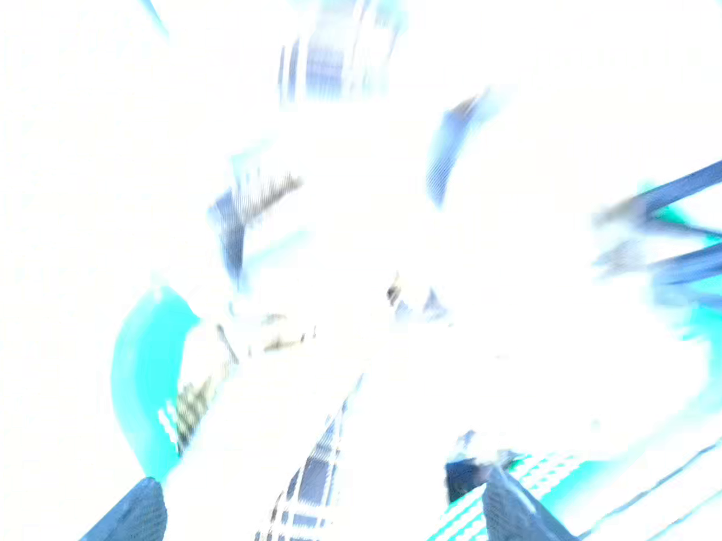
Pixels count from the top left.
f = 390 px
Report the depth value at the spot at pixel (574, 482). Give it in centimetres. Tell me briefly. Answer: 33.6 centimetres, roughly.
Report the depth value at the spot at pixel (637, 10). Give it in centimetres. Tell me briefly. Answer: 41.6 centimetres, roughly.
Report the depth value at the spot at pixel (29, 273). Give it in centimetres. Tell me briefly. Answer: 33.9 centimetres, roughly.
Report the depth value at the spot at pixel (24, 26). Give it in centimetres. Tell me briefly. Answer: 38.3 centimetres, roughly.
Report the depth value at the spot at pixel (131, 244). Give it in centimetres. Tell me briefly. Answer: 34.9 centimetres, roughly.
Report the depth value at the spot at pixel (88, 499). Give it in centimetres. Tell me briefly. Answer: 30.9 centimetres, roughly.
Checking: how far is the spot at pixel (100, 135) from my camera right now, in centimetres? Tell me briefly. Answer: The spot at pixel (100, 135) sits about 36.6 centimetres away.
How far apart, point to point, are the spot at pixel (29, 273) and the spot at pixel (88, 499), in centimetres? Tell me briefly. Answer: My estimate is 20.1 centimetres.
